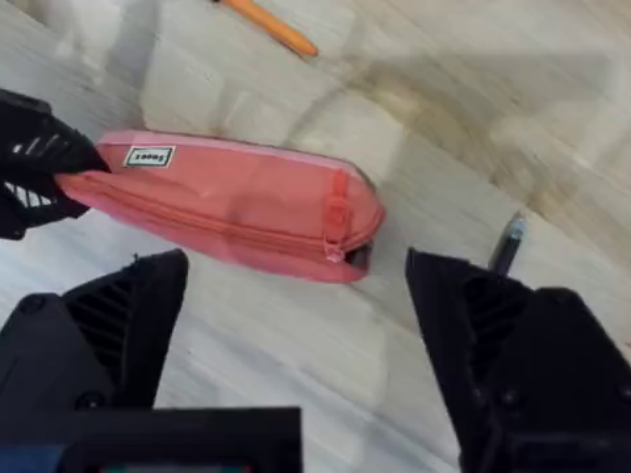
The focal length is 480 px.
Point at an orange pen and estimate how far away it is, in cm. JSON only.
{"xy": [289, 37], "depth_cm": 35.2}
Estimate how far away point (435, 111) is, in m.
0.359
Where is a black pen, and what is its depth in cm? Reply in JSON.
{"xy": [517, 227], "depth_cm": 36.9}
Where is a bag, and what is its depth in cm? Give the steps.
Position in the image: (275, 209)
Edge pixels: (82, 173), (377, 229)
Size in pixels = √((377 − 82)² + (229 − 173)²) = 300 px
Real size ≈ 20.0 cm
Depth = focal length × real size / size in pixels = 480 × 20.0 / 300 = 32.0 cm
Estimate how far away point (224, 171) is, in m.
0.335
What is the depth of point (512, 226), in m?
0.371
